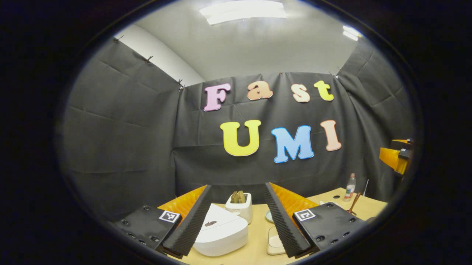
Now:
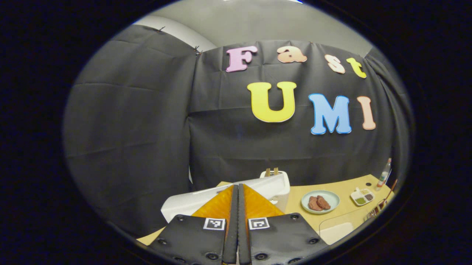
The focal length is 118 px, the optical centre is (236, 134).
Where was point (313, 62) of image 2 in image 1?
[278, 96]
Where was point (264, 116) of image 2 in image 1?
[234, 151]
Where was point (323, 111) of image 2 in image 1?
[285, 142]
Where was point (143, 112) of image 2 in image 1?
[136, 145]
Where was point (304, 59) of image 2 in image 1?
[270, 94]
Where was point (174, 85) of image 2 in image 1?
[160, 122]
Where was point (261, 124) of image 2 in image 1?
[232, 157]
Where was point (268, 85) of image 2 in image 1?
[237, 124]
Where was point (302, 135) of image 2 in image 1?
[267, 164]
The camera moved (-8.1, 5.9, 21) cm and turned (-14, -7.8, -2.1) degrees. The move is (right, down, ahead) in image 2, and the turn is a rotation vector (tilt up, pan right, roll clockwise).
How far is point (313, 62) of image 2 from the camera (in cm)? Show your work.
Match in image 1: (278, 96)
Lens distortion: too large to triangulate
Estimated depth ≈ 63.3 cm
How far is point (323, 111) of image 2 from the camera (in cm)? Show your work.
Match in image 1: (285, 142)
Lens distortion: too large to triangulate
Estimated depth ≈ 65.1 cm
